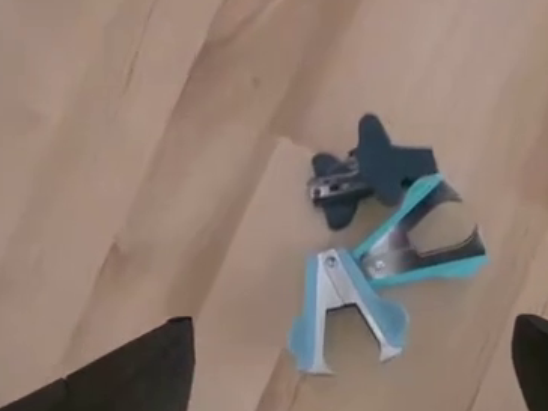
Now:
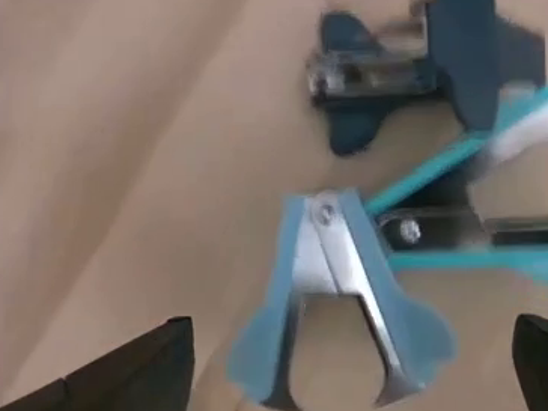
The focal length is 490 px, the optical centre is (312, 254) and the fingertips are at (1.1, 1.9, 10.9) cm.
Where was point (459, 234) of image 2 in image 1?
[406, 261]
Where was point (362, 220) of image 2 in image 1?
[350, 262]
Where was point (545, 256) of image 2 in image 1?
[457, 264]
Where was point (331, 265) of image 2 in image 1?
[337, 290]
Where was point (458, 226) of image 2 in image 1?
[404, 257]
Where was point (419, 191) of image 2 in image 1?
[380, 242]
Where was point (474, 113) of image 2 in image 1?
[389, 196]
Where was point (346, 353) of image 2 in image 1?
[358, 346]
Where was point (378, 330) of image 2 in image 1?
[369, 322]
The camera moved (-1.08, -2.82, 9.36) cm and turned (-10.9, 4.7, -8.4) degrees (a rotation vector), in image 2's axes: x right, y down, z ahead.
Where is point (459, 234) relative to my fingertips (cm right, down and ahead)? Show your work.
In image 1: (406, 261)
Lens distortion: small
With the camera's turn undone = (406, 261) rotated by (10.9, -4.7, 8.4) degrees = (371, 179)
Disparity in x = 371 − 459 = -88 px
Pixels from centre = 371 − 312 = 59 px
Depth = (focal length × move right − pixels from centre × move ahead) / disparity = (490 × (-1.08) − 59 × 9.36) / (-88) = (-529.2 − 552.24) / (-88) = -1081.44 / (-88) = 12.3 cm
Right of the camera = (x − centre x) × depth / focal length = (459 − 312) × 12.3 / 490 = 3.7 cm
Down from the camera = (y − centre y) × depth / focal length = (234 − 254) × 12.3 / 490 = -0.5 cm
From the fingertips = (right, down, depth) − fingertips = (3.7, -0.5, 12.3) − (1.1, 1.9, 10.9) = (2.6, -2.4, 1.4) cm
Between the fingers? no
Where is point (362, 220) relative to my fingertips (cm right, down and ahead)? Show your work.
In image 1: (350, 262)
Lens distortion: small
With the camera's turn undone = (350, 262) rotated by (10.9, -4.7, 8.4) degrees = (315, 171)
Disparity in y = 171 − 220 = -49 px
Pixels from centre = 171 − 254 = -83 px
Depth = (focal length × move down − pixels from centre × move ahead) / disparity = (490 × (-2.82) − (-83) × 9.36) / (-49) = (-1381.8 − (-776.88)) / (-49) = -604.92 / (-49) = 12.3 cm
Right of the camera = (x − centre x) × depth / focal length = (362 − 312) × 12.3 / 490 = 1.3 cm
Down from the camera = (y − centre y) × depth / focal length = (220 − 254) × 12.3 / 490 = -0.9 cm
From the fingertips = (right, down, depth) − fingertips = (1.3, -0.9, 12.3) − (1.1, 1.9, 10.9) = (0.2, -2.8, 1.4) cm
Between the fingers? no
